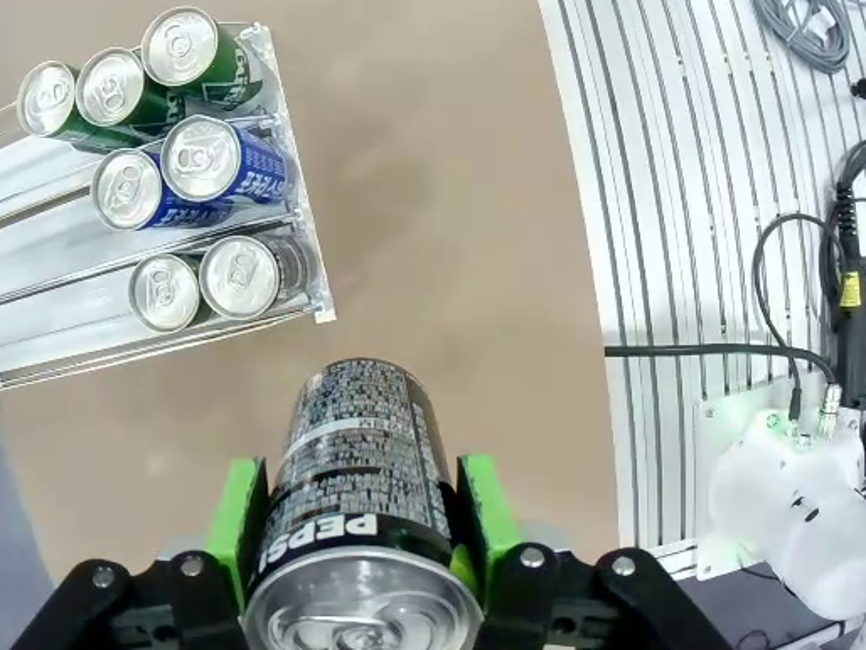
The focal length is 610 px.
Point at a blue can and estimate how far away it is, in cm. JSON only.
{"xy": [214, 162], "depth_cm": 34.4}
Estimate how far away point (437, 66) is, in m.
0.459
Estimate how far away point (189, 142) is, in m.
0.345
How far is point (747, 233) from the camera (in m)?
0.563
